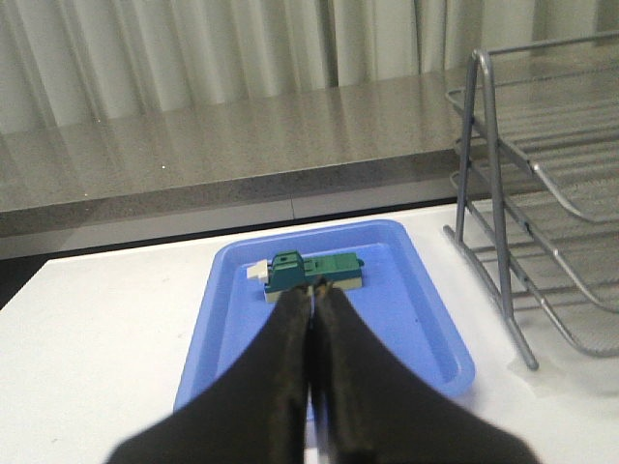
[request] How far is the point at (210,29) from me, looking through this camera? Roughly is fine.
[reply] Estimated at 115 cm.
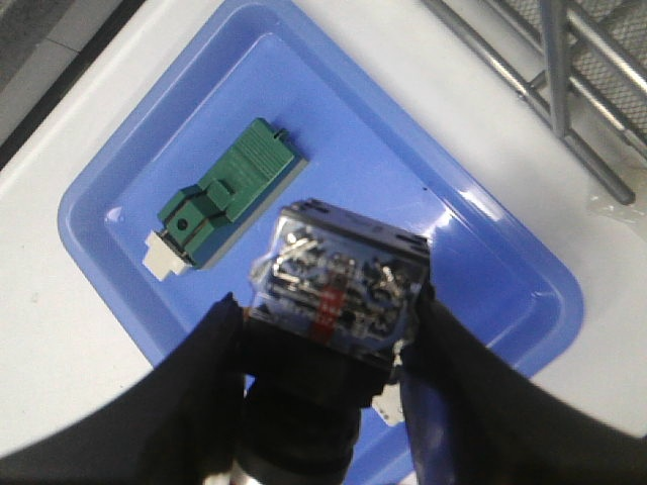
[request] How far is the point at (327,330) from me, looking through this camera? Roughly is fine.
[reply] Estimated at 10 cm.
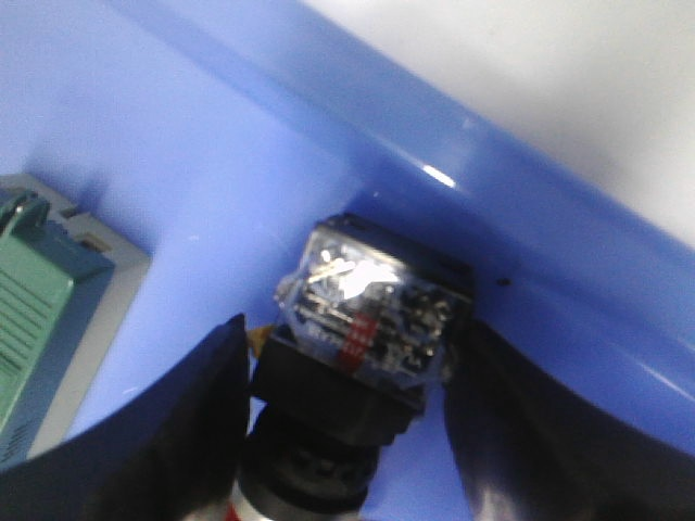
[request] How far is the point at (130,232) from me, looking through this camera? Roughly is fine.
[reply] Estimated at 14 cm.
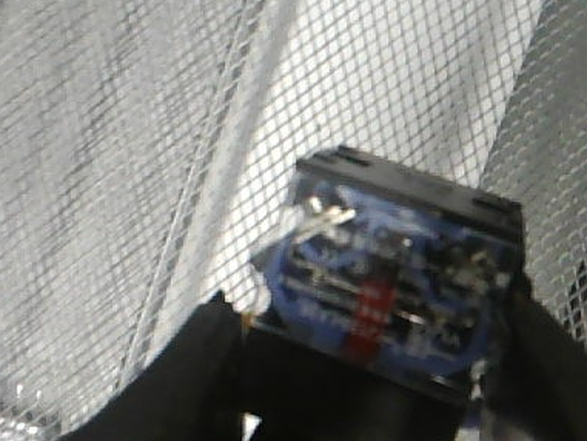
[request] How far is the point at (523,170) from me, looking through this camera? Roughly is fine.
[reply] Estimated at 28 cm.
